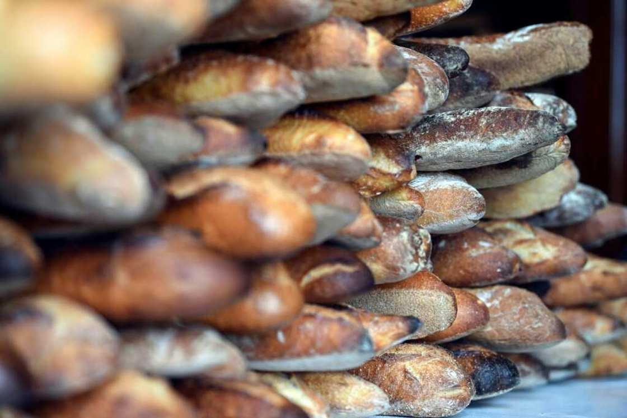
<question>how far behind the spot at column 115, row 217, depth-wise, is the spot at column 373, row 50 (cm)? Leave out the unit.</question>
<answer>23.0</answer>
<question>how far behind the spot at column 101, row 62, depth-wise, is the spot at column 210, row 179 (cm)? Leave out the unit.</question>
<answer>16.1</answer>
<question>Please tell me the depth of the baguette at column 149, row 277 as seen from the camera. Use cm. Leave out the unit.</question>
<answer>90.6</answer>
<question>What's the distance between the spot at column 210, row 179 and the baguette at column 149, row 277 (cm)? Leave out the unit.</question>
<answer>11.8</answer>
